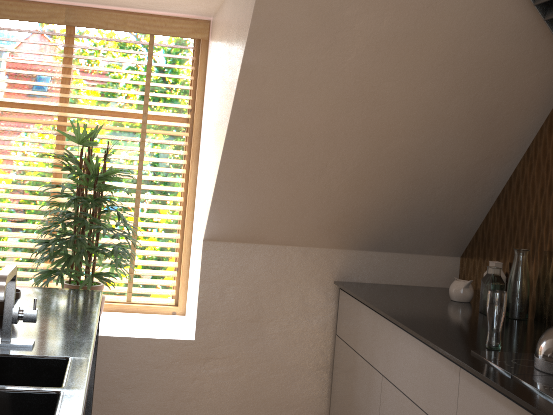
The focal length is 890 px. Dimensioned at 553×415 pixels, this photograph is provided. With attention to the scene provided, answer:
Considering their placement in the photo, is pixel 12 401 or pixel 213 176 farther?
pixel 213 176

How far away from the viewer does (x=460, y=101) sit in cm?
343

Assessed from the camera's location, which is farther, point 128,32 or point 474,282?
point 128,32

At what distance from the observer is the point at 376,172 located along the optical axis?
3772 mm

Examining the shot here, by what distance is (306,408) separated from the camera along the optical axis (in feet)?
14.0

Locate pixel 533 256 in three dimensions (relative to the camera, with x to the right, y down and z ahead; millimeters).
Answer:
(1032, 195, 3587)

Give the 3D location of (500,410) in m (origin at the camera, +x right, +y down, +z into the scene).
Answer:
(0.60, 0.54, 2.43)

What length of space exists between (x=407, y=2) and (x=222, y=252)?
5.32 ft

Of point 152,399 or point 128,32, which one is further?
point 128,32

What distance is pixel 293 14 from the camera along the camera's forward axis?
3029 millimetres

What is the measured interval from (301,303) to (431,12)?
168 centimetres

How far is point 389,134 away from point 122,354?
159 cm

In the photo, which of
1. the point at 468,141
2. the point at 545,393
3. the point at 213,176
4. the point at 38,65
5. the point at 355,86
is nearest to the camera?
the point at 545,393

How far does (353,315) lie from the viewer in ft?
12.9

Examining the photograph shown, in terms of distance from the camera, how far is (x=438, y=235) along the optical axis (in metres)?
4.18

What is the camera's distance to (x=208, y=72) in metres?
4.54

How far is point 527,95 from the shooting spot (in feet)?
11.2

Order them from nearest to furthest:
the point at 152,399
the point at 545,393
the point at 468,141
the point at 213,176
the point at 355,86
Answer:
the point at 545,393 → the point at 355,86 → the point at 468,141 → the point at 213,176 → the point at 152,399

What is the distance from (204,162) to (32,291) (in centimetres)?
130

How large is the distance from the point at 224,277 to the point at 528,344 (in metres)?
1.58

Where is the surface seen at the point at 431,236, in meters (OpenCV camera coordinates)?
(0.73, 0.13, 4.19)

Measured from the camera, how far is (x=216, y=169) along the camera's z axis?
3.78m

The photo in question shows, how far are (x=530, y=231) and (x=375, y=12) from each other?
1190 mm
